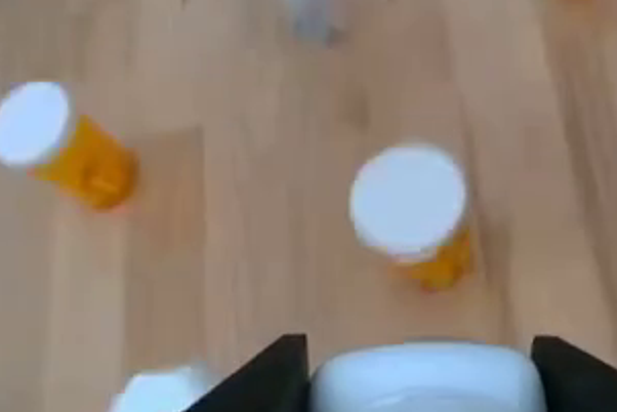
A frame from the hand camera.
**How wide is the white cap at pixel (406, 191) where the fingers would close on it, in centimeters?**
4.5 cm

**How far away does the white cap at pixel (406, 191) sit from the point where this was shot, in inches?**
10.0 in

